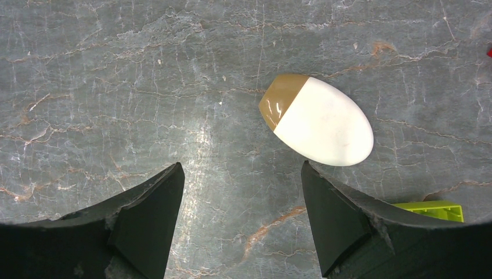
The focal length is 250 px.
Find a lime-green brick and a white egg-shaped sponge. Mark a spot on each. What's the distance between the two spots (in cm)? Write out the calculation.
Lime-green brick: pixel (431, 208), depth: about 18.8 cm
White egg-shaped sponge: pixel (319, 119), depth: about 20.3 cm
Difference in the image plane: about 10.6 cm
Depth difference = 20.3 - 18.8 = 1.5 cm
Distance = sqrt(difference in the image plane^2 + depth difference^2) = sqrt(10.6^2 + 1.5^2) = 10.7 cm
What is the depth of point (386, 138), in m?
0.216
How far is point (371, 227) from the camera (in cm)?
6.8
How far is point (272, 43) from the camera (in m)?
0.236
